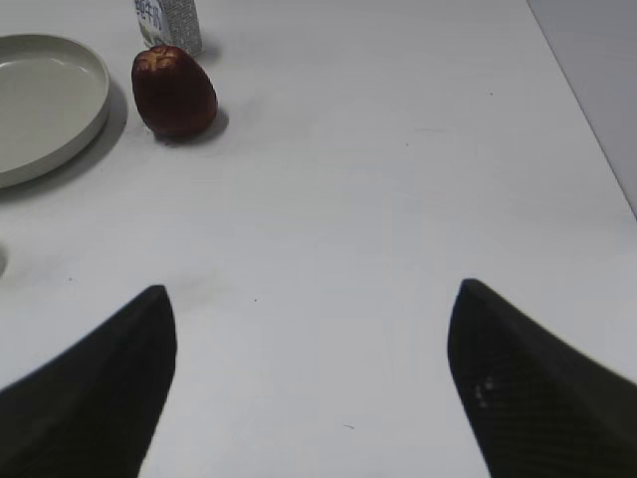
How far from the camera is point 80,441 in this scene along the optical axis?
7.5 centimetres

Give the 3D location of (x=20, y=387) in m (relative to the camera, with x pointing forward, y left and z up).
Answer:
(0.077, 0.047, -0.026)

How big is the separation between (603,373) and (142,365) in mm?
84

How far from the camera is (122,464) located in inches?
3.60

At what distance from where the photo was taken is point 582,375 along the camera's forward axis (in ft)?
0.256

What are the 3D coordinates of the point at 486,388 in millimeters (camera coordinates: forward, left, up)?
(102, -34, -35)

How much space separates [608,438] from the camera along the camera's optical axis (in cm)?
6.2

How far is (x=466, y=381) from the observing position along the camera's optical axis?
0.112 meters

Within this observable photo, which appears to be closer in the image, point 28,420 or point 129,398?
point 28,420

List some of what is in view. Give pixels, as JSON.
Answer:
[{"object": "dark red apple-like fruit", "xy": [174, 92]}, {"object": "milk carton", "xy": [168, 21]}]

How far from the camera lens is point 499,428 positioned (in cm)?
9.7

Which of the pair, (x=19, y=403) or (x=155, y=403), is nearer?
(x=19, y=403)

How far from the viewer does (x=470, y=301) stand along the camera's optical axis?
0.108 meters

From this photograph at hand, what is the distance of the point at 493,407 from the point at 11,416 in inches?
3.31

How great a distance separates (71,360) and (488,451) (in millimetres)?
83

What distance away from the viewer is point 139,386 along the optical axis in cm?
9.9
